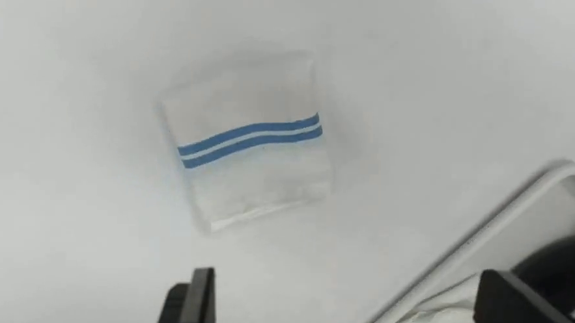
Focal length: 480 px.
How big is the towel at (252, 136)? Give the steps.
Real size ~ 17.0 cm
Edge pixels: (231, 68), (275, 211)
Apparent size = sqrt((275 - 231)**2 + (211 - 68)**2) = 150 px
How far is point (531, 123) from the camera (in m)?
0.54
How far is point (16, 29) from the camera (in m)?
0.42
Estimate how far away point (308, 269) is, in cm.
62.4
